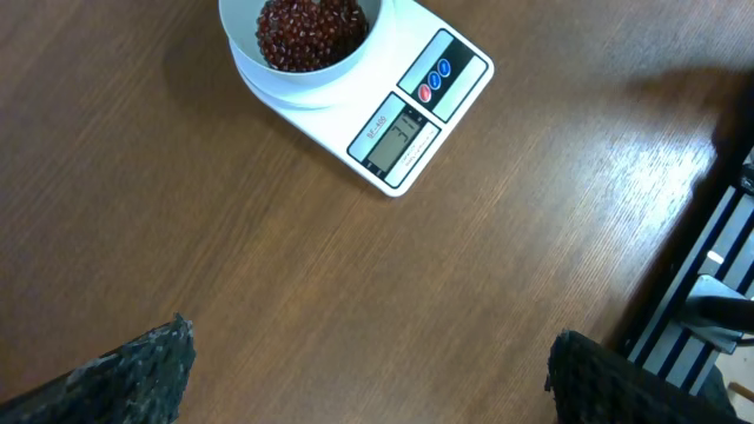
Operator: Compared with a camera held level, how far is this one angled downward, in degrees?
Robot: 84
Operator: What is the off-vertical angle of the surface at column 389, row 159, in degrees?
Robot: 83
